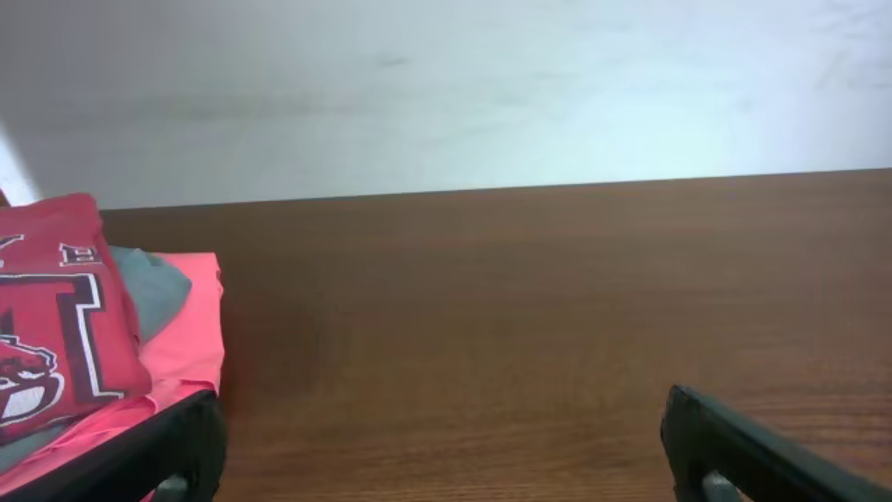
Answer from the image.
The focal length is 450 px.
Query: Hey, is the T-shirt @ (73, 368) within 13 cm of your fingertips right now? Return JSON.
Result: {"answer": false}
